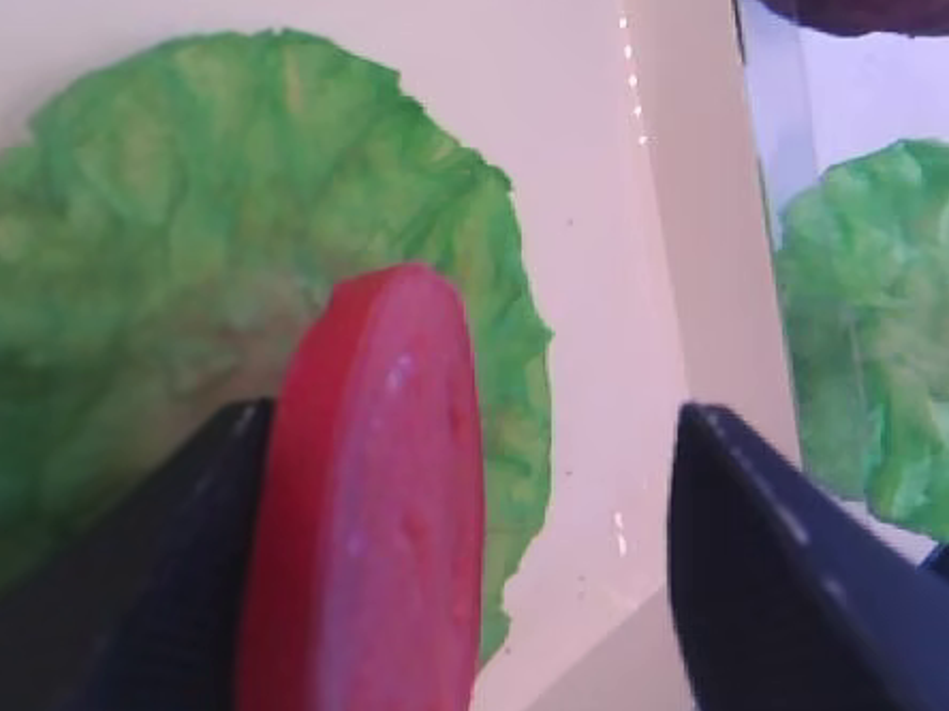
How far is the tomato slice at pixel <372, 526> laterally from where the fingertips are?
0.4in left

